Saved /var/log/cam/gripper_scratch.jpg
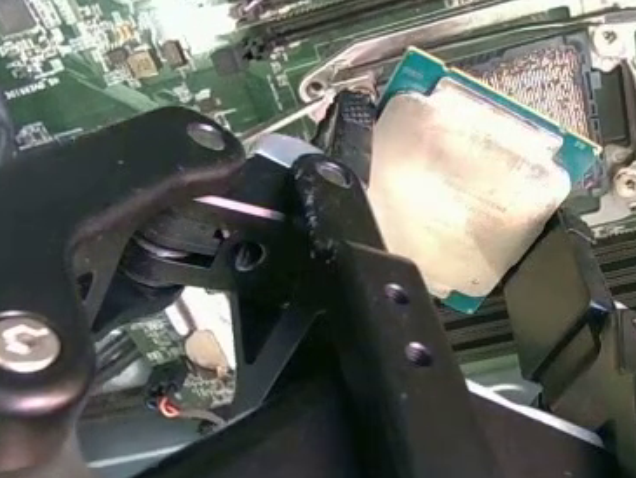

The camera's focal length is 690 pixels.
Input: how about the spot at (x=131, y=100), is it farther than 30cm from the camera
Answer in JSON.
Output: {"answer": false}
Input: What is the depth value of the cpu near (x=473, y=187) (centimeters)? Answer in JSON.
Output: {"answer_cm": 13.8}
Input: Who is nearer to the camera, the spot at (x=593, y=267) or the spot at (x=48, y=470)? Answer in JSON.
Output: {"answer": "spot at (x=48, y=470)"}
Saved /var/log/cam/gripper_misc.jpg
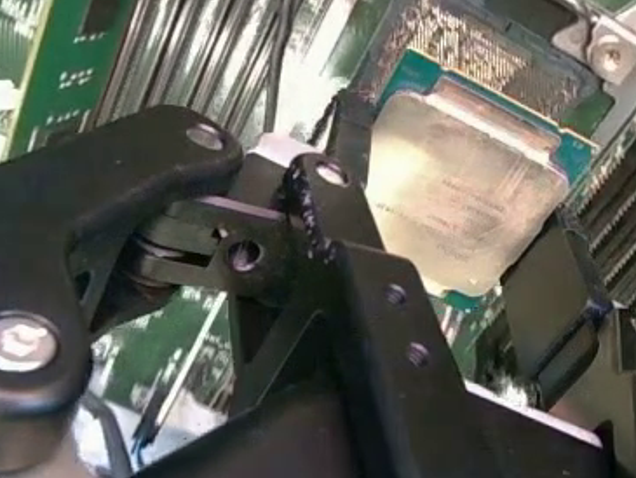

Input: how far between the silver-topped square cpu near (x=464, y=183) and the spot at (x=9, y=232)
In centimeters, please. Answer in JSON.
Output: {"answer_cm": 8.9}
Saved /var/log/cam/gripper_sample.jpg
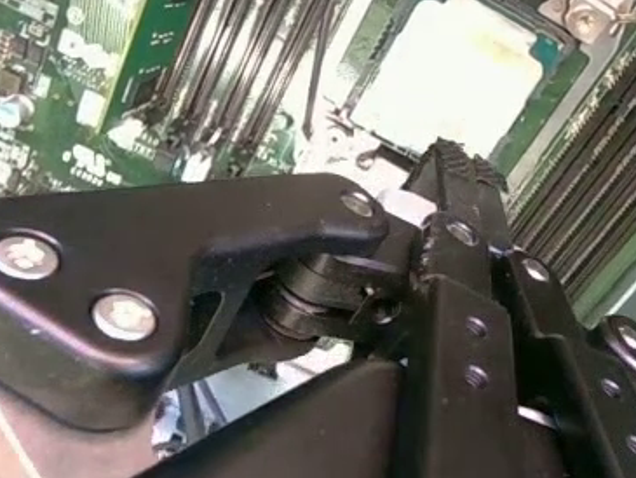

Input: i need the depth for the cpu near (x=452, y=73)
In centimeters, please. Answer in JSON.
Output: {"answer_cm": 20.1}
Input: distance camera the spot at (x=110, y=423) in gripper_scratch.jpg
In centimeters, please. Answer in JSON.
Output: {"answer_cm": 30.5}
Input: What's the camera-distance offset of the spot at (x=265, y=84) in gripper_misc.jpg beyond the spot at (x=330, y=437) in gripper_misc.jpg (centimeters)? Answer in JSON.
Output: {"answer_cm": 10.0}
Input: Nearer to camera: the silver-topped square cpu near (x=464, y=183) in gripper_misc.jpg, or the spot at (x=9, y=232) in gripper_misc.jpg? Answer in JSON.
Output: {"answer": "spot at (x=9, y=232) in gripper_misc.jpg"}
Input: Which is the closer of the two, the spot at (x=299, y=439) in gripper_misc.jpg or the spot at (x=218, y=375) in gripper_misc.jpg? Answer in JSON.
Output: {"answer": "spot at (x=299, y=439) in gripper_misc.jpg"}
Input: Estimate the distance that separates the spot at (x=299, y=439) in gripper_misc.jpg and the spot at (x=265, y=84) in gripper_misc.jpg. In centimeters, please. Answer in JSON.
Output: {"answer_cm": 11.7}
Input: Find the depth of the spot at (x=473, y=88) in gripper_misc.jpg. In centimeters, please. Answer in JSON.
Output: {"answer_cm": 13.2}
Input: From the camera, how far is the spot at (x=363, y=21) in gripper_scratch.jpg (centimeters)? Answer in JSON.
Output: {"answer_cm": 18.6}
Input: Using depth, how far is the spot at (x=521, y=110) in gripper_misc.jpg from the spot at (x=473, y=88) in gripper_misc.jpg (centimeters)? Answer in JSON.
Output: {"answer_cm": 1.1}
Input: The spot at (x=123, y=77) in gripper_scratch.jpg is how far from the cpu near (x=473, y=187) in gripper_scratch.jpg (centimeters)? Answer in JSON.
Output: {"answer_cm": 11.6}
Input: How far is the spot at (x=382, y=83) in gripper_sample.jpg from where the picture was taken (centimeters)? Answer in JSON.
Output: {"answer_cm": 20.6}
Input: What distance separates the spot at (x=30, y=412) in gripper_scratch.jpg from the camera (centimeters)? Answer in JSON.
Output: {"answer_cm": 6.0}
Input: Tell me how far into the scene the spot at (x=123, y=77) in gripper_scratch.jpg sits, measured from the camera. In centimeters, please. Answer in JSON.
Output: {"answer_cm": 20.6}
